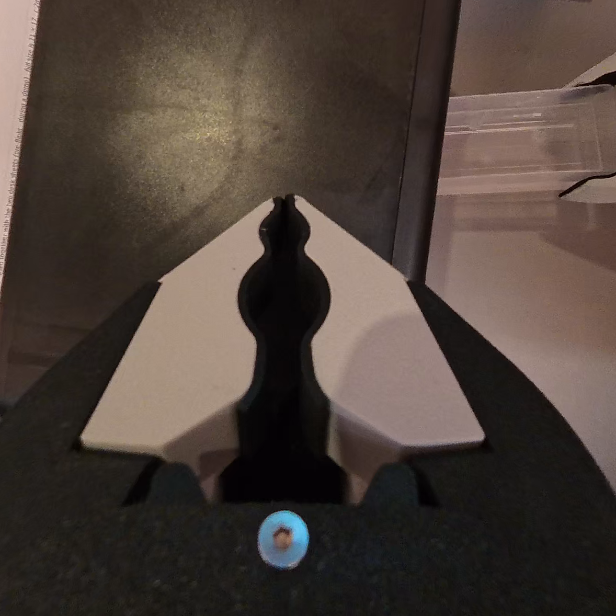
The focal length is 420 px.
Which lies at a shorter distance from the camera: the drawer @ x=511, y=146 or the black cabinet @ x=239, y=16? the black cabinet
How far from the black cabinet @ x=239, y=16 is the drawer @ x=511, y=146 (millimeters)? 202 millimeters
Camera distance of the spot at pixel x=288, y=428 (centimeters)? 16.0 centimeters
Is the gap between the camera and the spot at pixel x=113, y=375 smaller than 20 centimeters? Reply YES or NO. YES
